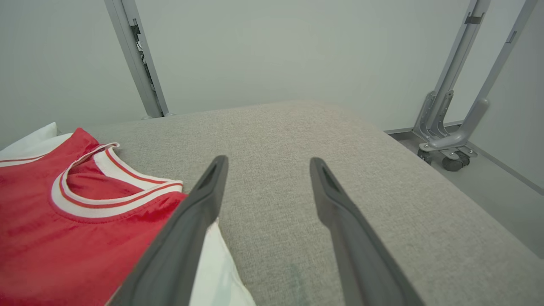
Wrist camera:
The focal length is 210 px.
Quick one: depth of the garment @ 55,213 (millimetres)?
177 mm
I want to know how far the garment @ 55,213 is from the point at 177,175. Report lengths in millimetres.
107 mm
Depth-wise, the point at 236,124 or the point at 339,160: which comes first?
the point at 339,160
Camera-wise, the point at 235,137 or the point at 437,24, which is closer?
the point at 235,137
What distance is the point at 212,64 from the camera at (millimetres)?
590 mm
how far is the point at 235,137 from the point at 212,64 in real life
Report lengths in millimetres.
390 mm
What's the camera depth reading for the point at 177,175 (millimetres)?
228 mm
